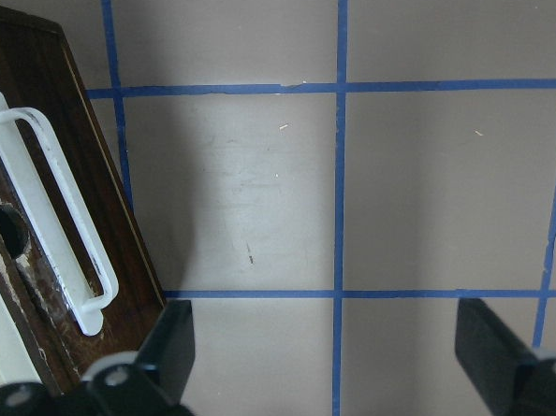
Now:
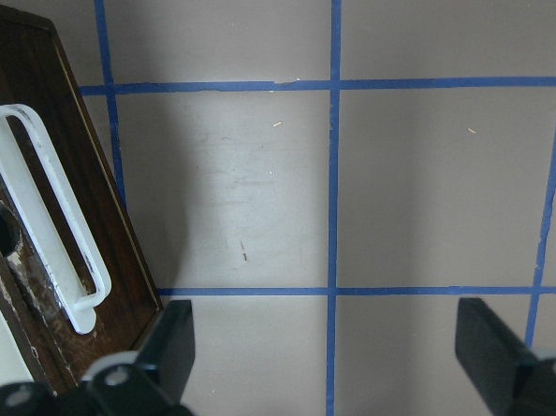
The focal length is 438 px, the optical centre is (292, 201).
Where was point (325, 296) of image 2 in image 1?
[331, 299]
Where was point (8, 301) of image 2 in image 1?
[17, 303]
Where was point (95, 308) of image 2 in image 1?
[103, 310]
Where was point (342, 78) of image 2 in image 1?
[348, 80]
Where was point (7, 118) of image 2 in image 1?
[16, 121]
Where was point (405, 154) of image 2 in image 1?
[412, 157]
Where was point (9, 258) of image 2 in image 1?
[18, 260]
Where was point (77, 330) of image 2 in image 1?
[84, 332]
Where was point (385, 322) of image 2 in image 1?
[391, 325]
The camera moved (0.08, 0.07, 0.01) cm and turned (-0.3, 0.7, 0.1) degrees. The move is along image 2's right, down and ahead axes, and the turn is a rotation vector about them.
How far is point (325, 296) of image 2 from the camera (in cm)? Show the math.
Match in image 1: (331, 299)
Lens distortion: small
With the camera's turn undone = (331, 299) rotated by (0.3, -0.7, -0.1) degrees = (326, 296)
Disparity in x = 326 - 325 = 1 px, too small to triangulate
Estimated depth ~ 51.8 cm
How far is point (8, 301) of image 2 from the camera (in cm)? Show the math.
Match in image 1: (17, 303)
Lens distortion: small
With the camera's turn undone = (17, 303) rotated by (0.3, -0.7, -0.1) degrees = (10, 302)
Disparity in x = 10 - 8 = 2 px, too small to triangulate
Estimated depth ~ 29.4 cm
